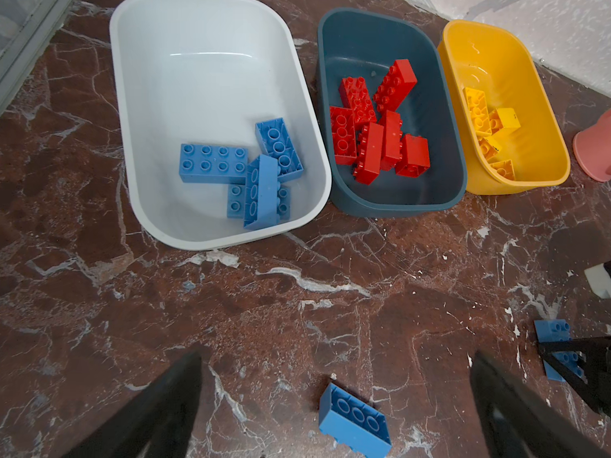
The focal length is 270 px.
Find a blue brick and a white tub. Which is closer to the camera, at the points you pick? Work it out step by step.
Blue brick: at (207, 164), depth ≈ 27.3 cm
White tub: at (207, 71), depth ≈ 32.3 cm
Depths: 27.3 < 32.3
Closer: blue brick
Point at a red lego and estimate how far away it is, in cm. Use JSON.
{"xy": [414, 163], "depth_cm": 33.7}
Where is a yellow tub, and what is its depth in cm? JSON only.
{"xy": [488, 62], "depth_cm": 45.0}
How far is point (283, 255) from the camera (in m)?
0.292
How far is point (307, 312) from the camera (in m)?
0.282
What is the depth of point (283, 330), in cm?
27.1
